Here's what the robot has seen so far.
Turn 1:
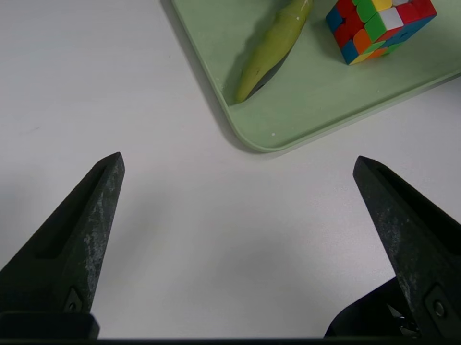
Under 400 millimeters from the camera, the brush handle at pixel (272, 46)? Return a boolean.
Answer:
True
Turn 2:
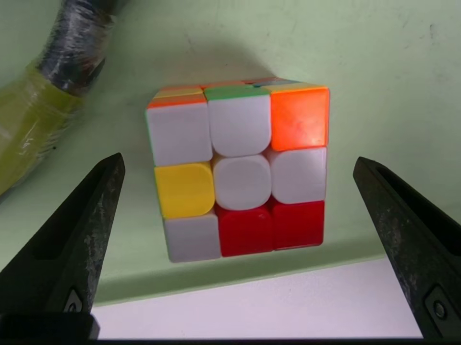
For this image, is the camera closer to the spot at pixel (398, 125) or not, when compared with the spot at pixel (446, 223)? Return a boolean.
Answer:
False
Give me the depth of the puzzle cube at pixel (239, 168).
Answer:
It's 96 millimeters away.
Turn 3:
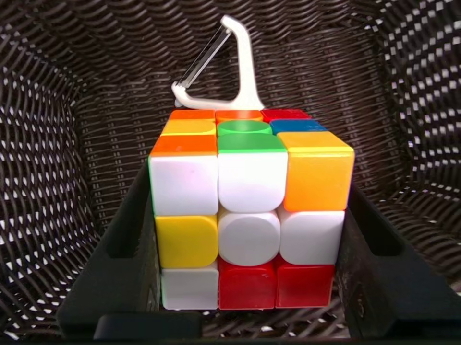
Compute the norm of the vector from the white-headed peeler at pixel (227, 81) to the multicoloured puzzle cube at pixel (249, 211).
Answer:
roughly 157 millimeters
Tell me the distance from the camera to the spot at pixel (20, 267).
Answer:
Around 168 millimeters.
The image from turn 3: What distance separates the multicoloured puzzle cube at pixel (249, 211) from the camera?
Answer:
Looks like 98 millimeters.
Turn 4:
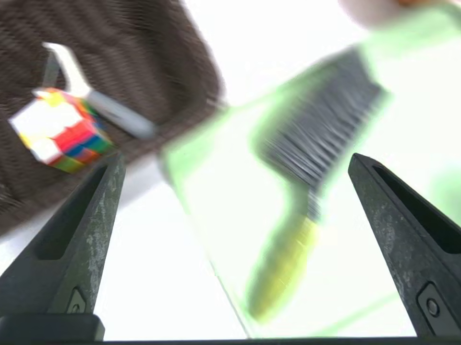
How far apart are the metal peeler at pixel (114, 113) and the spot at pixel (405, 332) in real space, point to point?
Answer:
Around 383 millimeters.
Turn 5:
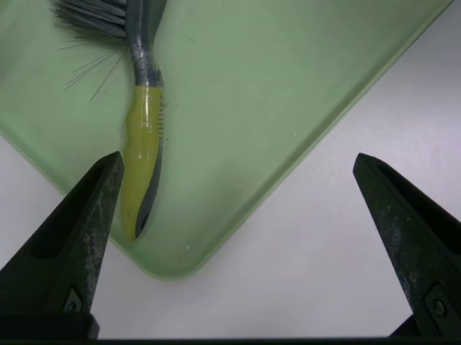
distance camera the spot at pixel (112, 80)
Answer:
Roughly 244 millimeters.
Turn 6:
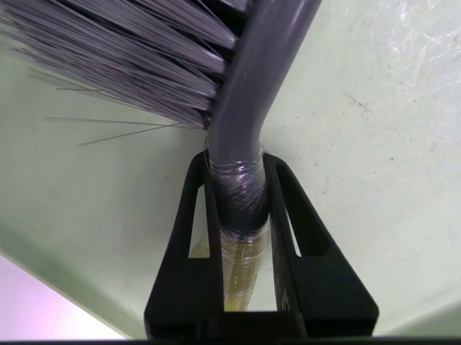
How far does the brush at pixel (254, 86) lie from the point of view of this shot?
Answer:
It's roughly 97 millimeters from the lens.
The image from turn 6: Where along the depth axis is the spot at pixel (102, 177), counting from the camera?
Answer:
That's 132 millimeters.
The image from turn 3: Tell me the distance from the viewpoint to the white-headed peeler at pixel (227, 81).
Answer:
233 millimeters, roughly.
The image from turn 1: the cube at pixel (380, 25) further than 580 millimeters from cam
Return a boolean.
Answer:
False
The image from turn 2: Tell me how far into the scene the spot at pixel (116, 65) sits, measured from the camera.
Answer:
Looks like 132 millimeters.
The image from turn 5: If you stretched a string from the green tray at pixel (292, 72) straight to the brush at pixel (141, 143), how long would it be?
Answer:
About 123 millimeters, straight-line.
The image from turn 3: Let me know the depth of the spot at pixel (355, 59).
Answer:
Looks like 229 millimeters.
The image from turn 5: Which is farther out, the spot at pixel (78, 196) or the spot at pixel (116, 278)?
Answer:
I think the spot at pixel (116, 278).
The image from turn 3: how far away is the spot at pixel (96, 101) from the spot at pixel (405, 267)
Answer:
Just about 228 millimeters.
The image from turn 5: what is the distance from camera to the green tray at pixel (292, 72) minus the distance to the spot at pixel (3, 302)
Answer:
by 175 millimeters
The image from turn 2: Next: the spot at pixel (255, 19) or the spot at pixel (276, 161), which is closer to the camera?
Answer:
The spot at pixel (276, 161).
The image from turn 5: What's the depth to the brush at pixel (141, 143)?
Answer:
About 215 millimeters from the camera.
